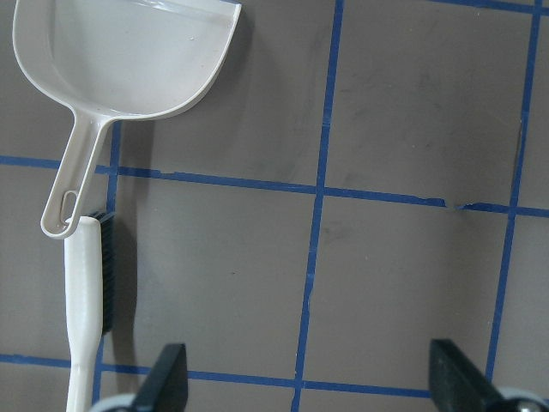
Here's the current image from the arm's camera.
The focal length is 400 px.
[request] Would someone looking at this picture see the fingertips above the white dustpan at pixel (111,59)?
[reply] no
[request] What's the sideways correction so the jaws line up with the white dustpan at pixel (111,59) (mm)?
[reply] 203 left
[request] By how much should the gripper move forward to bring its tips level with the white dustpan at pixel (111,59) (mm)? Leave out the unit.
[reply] 316
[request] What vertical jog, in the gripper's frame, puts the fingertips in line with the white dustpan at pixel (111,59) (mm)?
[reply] 199 up
